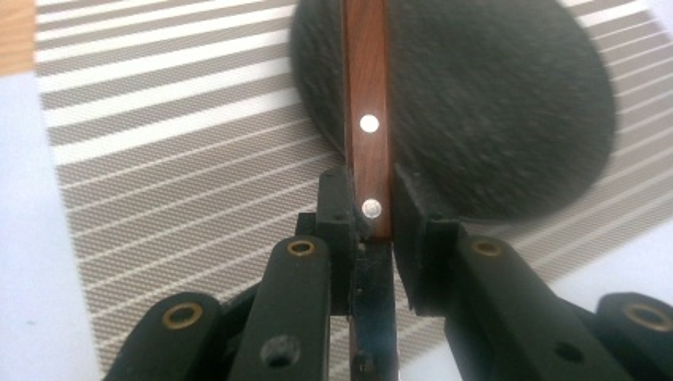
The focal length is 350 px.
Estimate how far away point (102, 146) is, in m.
0.177
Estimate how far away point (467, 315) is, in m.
0.068
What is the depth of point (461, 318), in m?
0.071
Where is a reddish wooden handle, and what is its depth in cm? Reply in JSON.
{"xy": [365, 29], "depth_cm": 11.0}
